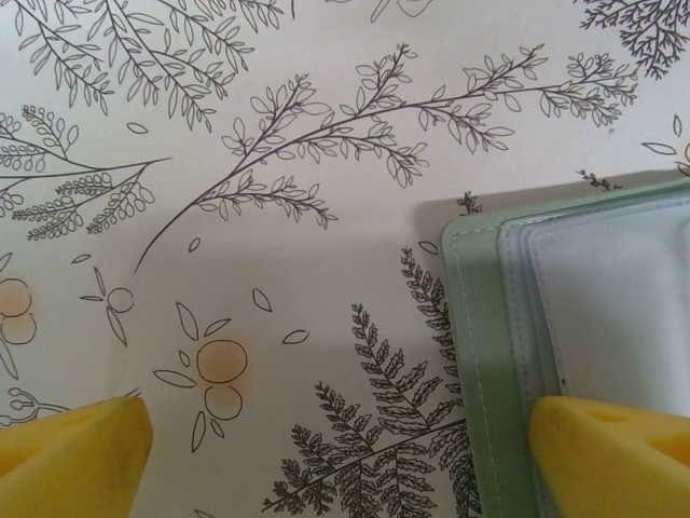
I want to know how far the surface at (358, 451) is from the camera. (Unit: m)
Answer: 0.101
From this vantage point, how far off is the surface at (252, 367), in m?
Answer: 0.103
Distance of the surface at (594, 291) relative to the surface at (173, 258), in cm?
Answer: 10.0
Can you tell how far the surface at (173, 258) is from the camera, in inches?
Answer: 4.2
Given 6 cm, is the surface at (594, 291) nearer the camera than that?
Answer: no
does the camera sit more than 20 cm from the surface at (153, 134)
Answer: no
